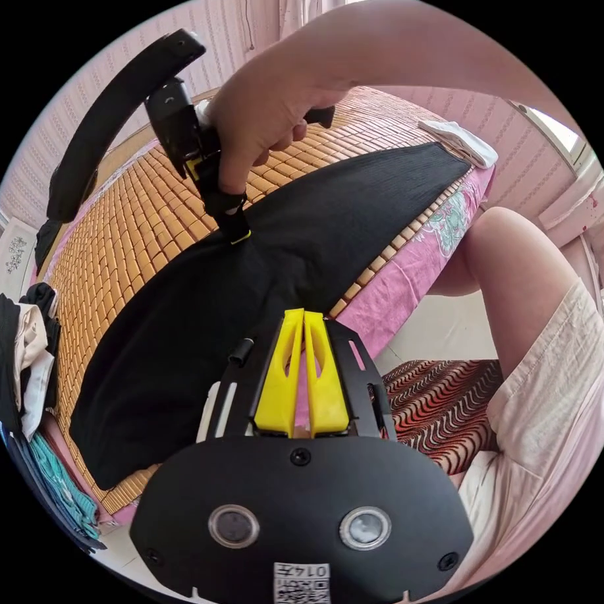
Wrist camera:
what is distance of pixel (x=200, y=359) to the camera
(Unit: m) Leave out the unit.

0.179

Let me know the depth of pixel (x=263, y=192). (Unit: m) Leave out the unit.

0.269

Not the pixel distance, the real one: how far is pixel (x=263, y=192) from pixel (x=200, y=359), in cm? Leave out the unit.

26.2

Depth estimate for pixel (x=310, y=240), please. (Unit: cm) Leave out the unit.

21.9

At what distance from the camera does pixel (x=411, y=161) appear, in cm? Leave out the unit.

28.0

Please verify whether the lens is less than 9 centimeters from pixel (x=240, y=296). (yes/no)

No

